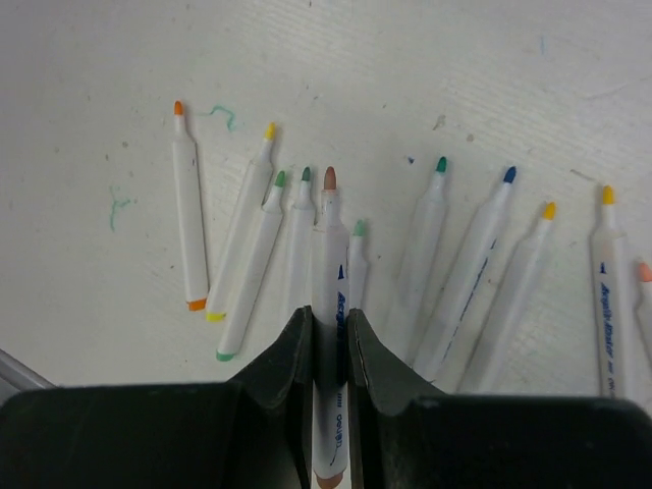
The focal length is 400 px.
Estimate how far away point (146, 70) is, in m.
0.210
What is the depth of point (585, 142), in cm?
16.4
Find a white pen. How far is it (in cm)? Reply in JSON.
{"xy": [490, 219], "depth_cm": 18.0}
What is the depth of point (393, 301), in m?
0.200
